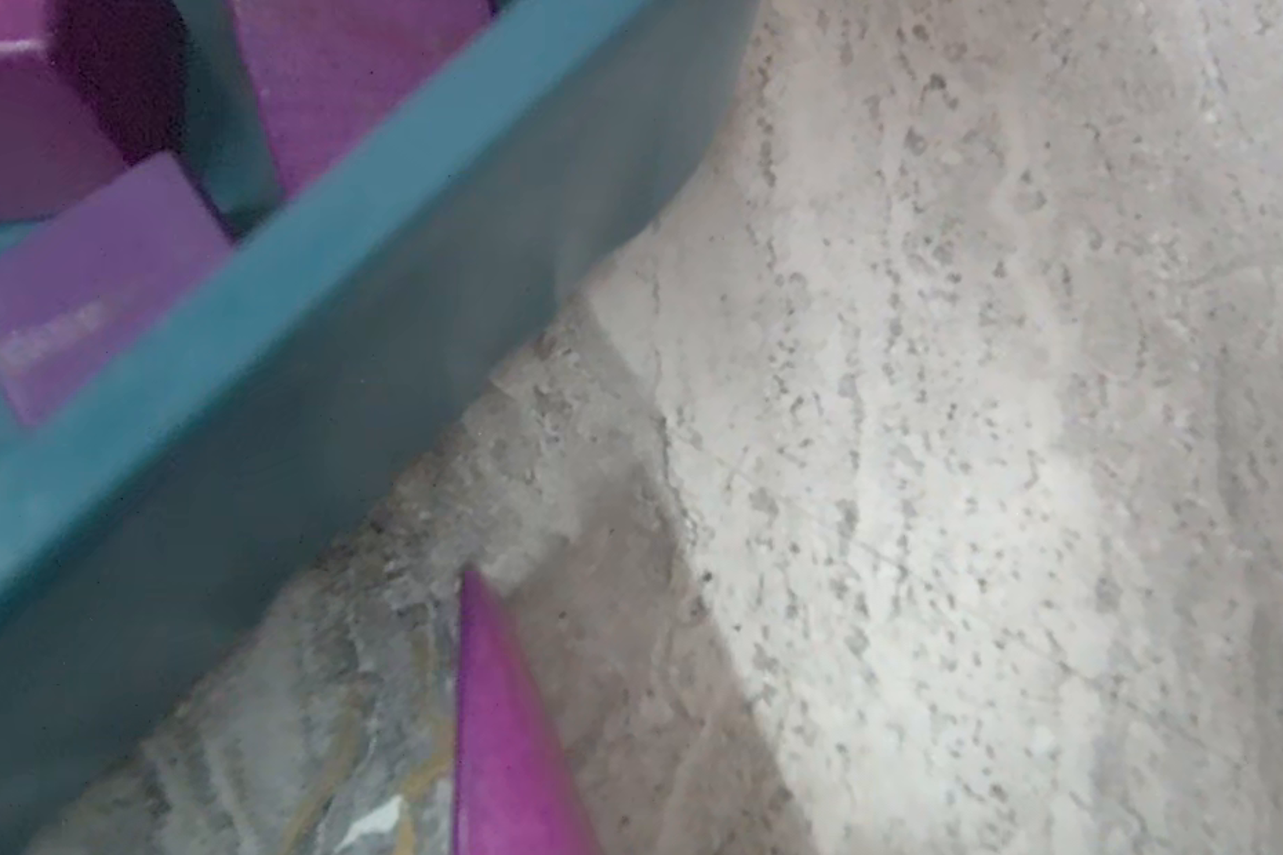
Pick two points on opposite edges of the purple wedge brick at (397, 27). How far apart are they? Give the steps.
Physical size ≈ 2.9 cm
Edges: (247, 66), (494, 2)
Size in the image = √((494 − 247)² + (66 − 2)²) = 255 px
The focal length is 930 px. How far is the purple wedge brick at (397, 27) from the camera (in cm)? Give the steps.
Distance from the camera = focal length × physical size ÷ size in the image = 930 × 2.9 ÷ 255 = 10.6 cm
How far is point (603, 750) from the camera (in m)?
0.106
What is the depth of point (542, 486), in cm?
11.5
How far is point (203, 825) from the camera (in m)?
0.103
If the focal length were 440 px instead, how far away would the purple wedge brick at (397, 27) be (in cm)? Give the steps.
Distance from the camera = focal length × physical size ÷ size in the image = 440 × 2.9 ÷ 255 = 5.0 cm
